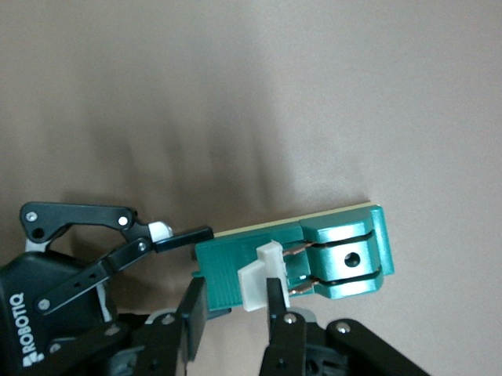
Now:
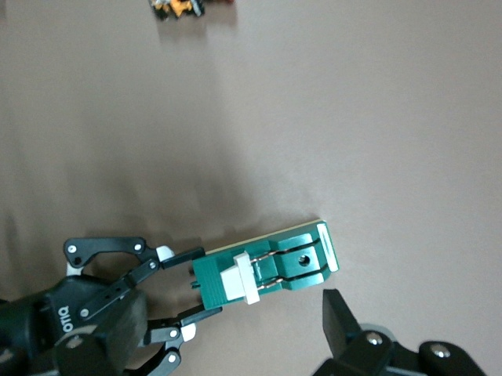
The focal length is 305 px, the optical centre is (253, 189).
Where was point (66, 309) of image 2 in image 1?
[20, 296]
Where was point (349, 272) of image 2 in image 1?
[404, 277]
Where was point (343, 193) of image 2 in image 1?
[406, 169]
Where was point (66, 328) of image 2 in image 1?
[19, 322]
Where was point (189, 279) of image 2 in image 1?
[191, 267]
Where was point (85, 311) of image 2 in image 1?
[45, 302]
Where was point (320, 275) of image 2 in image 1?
[372, 281]
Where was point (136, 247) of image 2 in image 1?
[120, 222]
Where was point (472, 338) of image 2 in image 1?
out of view
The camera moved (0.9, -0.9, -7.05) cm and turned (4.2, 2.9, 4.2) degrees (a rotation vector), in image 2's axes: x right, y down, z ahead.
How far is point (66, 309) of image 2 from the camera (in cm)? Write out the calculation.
In image 1: (20, 296)
Lens distortion: small
Without the rotation = (20, 296) rotated by (-4.2, -2.9, -4.2) degrees = (-3, 346)
Disparity in x = -3 − 66 = -69 px
Pixels from centre = -3 − 253 = -256 px
Depth = (focal length × move right − pixels from centre × move ahead) / disparity = (305 × 0.9 − (-256) × (-7.05)) / (-69) = (274.5 − 1804.8) / (-69) = -1530.3 / (-69) = 22.2 cm
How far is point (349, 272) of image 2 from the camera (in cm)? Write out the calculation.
In image 1: (404, 277)
Lens distortion: small
Without the rotation = (404, 277) rotated by (-4.2, -2.9, -4.2) degrees = (395, 288)
Disparity in x = 395 − 349 = 46 px
Pixels from centre = 395 − 253 = 142 px
Depth = (focal length × move right − pixels from centre × move ahead) / disparity = (305 × 0.9 − 142 × (-7.05)) / 46 = (274.5 − (-1001.1)) / 46 = 1275.6 / 46 = 27.7 cm
